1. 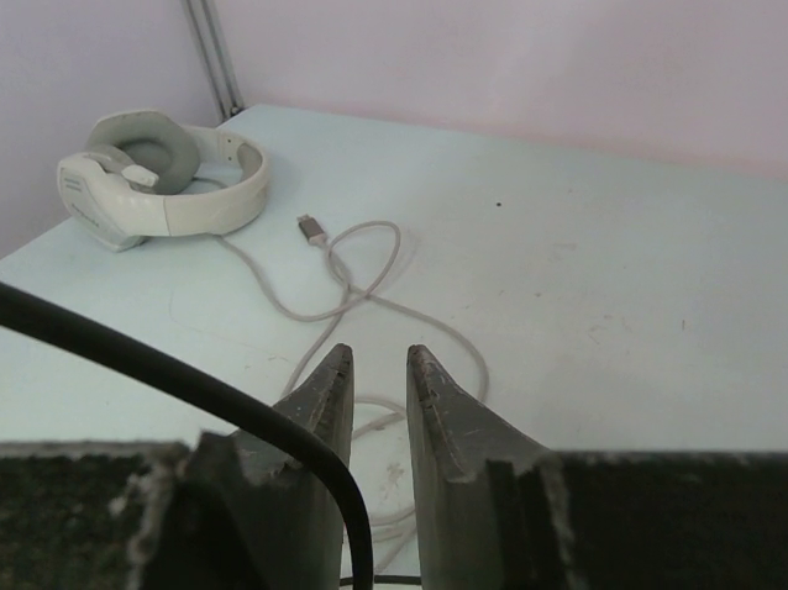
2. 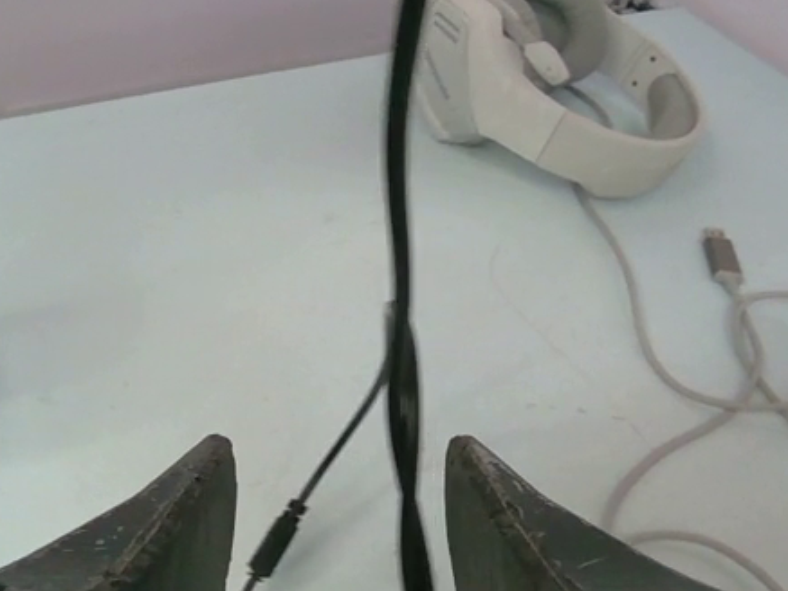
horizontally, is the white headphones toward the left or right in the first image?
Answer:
left
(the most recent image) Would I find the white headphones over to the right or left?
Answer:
right
